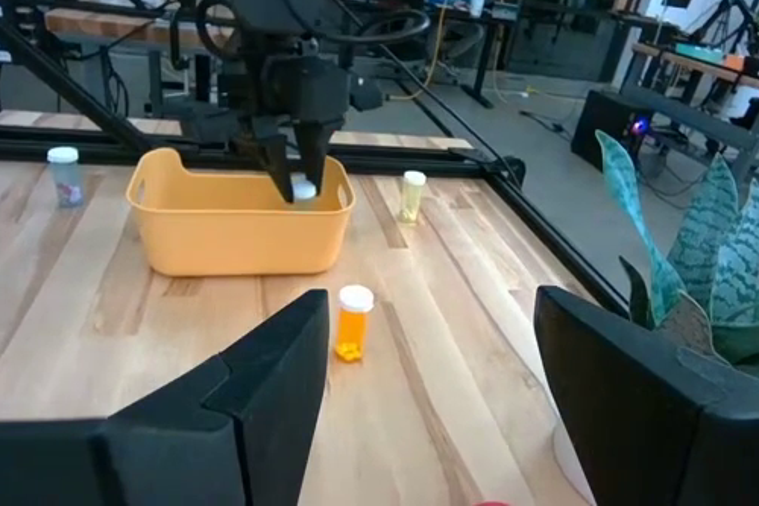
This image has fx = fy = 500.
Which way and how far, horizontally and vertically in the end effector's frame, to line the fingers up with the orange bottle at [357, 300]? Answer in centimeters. left by 4.1 centimeters, down by 12.6 centimeters
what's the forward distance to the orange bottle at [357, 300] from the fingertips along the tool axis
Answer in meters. 0.236 meters
